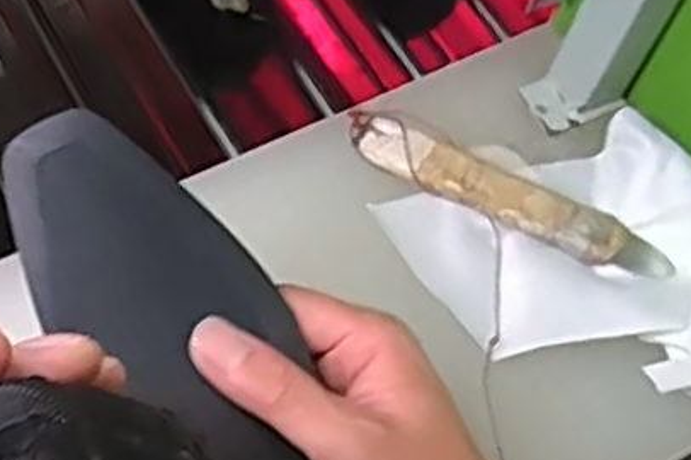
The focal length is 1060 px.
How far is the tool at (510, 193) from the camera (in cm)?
54.5
